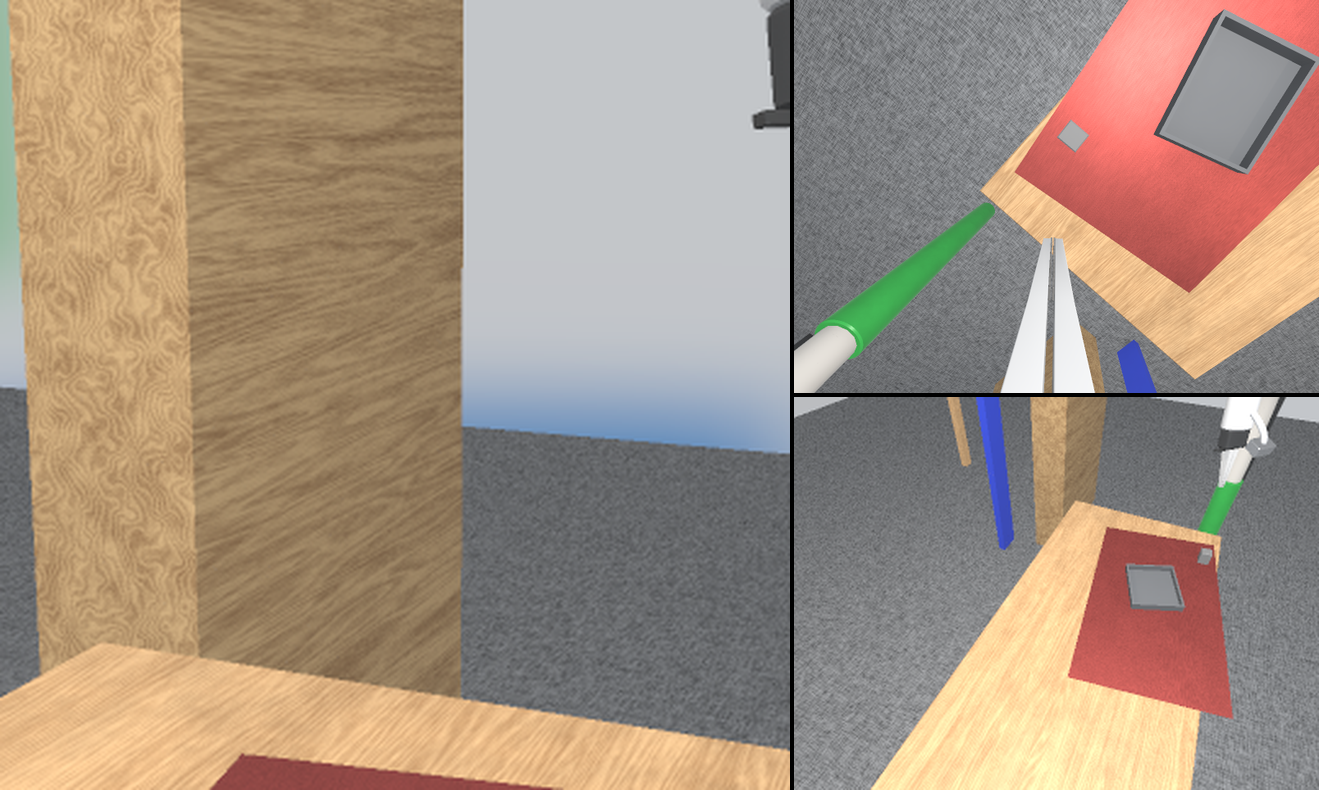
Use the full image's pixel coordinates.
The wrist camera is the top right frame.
Q1. The tray at pixel (1235, 92) or the surface at (869, 339), farther from camera? Answer in a sentence.
A1. The surface at (869, 339) is further away.

Q2. How far into the scene is the surface at (1279, 149), counting from the camera? Tell me briefly.
A2. Looks like 32.1cm.

Q3. What distance is the block at pixel (1073, 136) from the camera at? Tell me briefly.
A3. About 28.6cm from the camera.

Q4. Straight-line distance, the tray at pixel (1235, 92) to the surface at (869, 339)? Answer in a sentence.
A4. My estimate is 74.1cm.

Q5. How far would I have to move to get from the surface at (1103, 207) to the block at pixel (1073, 136) in a straight line? Tell me briefly.
A5. Around 12.7cm.

Q6. closer one? the surface at (1103, 207) / the surface at (808, 205)
Answer in a sentence.
A6. Pretty sure it's the surface at (1103, 207).

